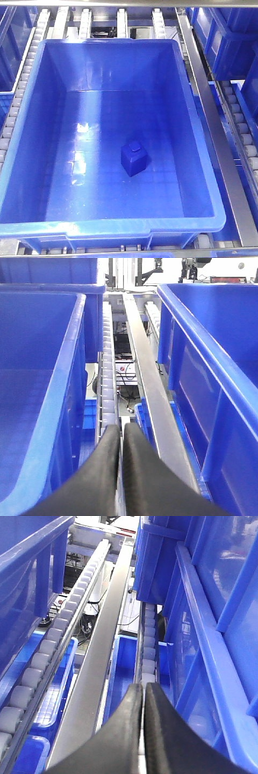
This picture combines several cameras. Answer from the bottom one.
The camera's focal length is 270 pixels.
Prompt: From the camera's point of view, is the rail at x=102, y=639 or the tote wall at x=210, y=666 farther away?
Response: the rail

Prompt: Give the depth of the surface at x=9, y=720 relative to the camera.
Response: around 324 mm

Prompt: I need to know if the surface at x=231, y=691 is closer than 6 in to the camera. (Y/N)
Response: N

